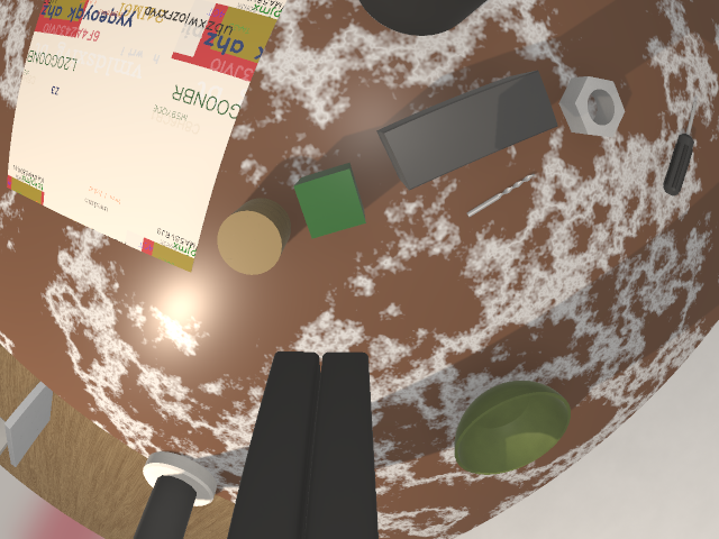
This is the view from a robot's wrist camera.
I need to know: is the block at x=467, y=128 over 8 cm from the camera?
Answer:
Yes.
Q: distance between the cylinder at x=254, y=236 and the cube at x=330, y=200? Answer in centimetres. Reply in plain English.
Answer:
It comes to 4.8 cm.
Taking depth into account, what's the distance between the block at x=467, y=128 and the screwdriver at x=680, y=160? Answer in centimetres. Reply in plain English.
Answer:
It comes to 20.4 cm.
